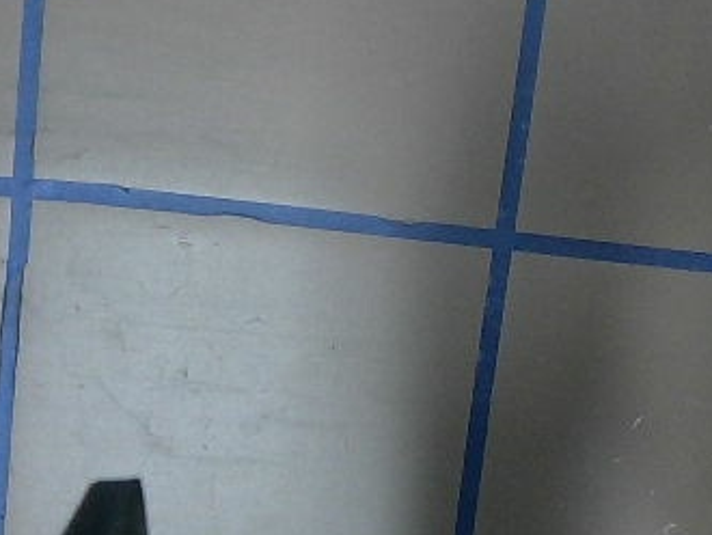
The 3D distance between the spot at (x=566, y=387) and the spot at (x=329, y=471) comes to 126 mm.
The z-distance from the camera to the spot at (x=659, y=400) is 504 mm.
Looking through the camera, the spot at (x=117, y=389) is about 501 mm away.
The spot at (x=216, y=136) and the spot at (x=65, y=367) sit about 136 mm from each other.
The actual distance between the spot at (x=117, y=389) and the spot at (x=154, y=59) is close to 162 mm.
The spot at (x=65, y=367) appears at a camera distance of 500 mm.
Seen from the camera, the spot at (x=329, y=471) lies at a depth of 508 mm.
